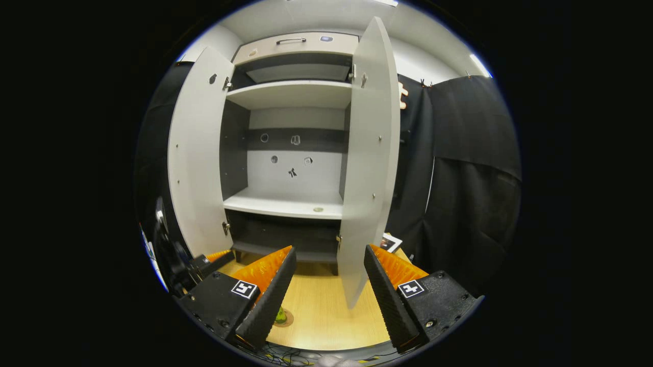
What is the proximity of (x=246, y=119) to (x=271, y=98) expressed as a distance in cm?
21.2

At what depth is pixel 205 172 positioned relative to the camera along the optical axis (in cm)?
38.3

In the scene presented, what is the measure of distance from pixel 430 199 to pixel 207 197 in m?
1.416

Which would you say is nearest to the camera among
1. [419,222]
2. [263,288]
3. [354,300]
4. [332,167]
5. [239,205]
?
[263,288]

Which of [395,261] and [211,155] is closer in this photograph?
[395,261]

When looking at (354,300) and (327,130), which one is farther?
(327,130)

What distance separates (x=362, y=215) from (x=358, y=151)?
0.544ft

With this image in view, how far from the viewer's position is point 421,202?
1.078m

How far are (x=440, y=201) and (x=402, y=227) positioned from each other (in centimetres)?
41.0

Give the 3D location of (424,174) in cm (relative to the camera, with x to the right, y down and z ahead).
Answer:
(76.9, -19.4, 101.7)

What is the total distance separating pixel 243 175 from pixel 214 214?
0.928ft

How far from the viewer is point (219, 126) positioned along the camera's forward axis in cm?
38.0

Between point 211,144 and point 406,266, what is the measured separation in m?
0.604

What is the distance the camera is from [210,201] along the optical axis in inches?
16.63

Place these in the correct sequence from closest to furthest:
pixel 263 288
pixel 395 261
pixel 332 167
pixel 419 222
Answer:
pixel 263 288 → pixel 395 261 → pixel 332 167 → pixel 419 222

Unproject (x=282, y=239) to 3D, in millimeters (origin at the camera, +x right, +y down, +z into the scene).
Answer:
(-188, 209, 613)

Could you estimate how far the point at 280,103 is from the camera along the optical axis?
0.505 meters

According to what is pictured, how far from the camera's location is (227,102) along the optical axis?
36.6 centimetres

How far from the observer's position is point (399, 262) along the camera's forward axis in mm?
104

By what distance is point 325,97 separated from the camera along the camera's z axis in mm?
452

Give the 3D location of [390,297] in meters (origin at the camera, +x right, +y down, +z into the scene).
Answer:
(0.039, 0.070, 0.066)

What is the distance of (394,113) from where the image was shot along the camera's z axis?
0.170 m

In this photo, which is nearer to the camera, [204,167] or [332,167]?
[204,167]
